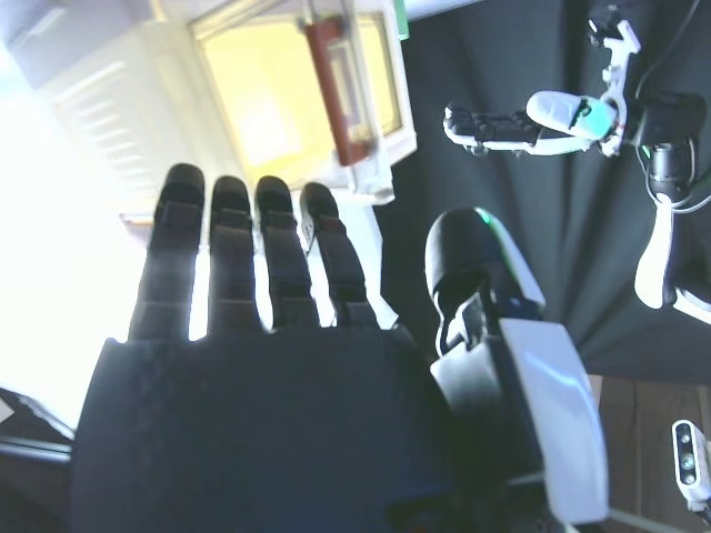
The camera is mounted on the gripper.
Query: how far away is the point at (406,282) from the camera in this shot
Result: 43.0 inches
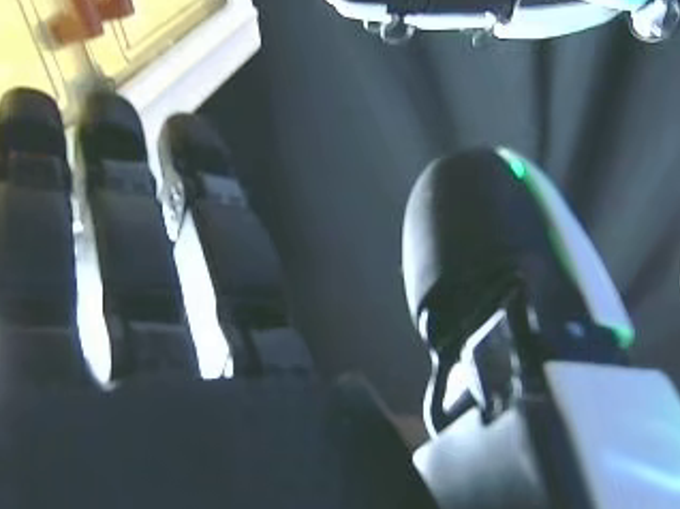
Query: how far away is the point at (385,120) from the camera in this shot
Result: 34.7 inches
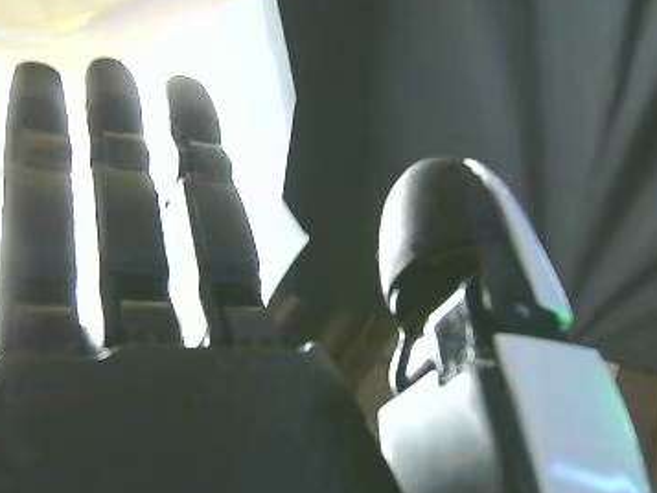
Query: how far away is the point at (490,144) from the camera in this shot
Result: 37.1 inches
